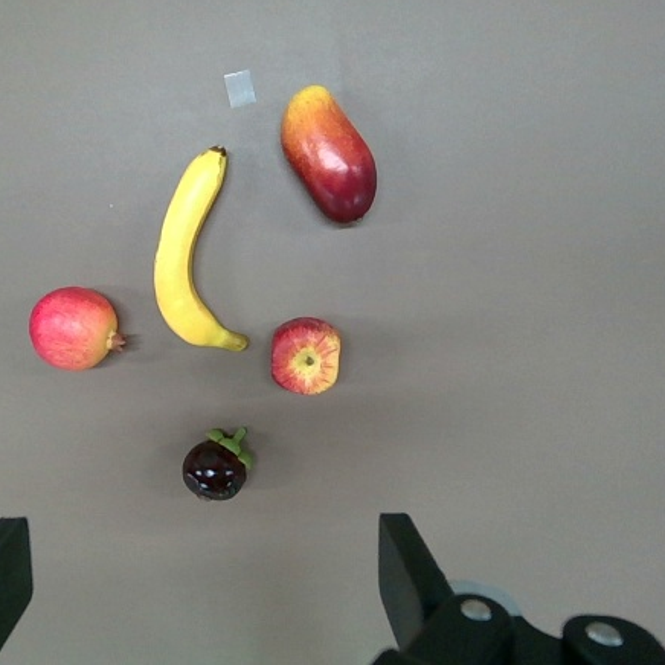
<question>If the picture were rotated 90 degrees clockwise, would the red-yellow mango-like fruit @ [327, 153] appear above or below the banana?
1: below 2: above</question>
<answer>1: below</answer>
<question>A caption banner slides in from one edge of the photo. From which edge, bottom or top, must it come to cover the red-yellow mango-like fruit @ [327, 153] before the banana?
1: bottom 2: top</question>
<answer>2: top</answer>
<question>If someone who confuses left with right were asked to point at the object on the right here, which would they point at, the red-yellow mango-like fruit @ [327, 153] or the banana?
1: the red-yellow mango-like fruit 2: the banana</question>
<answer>2: the banana</answer>
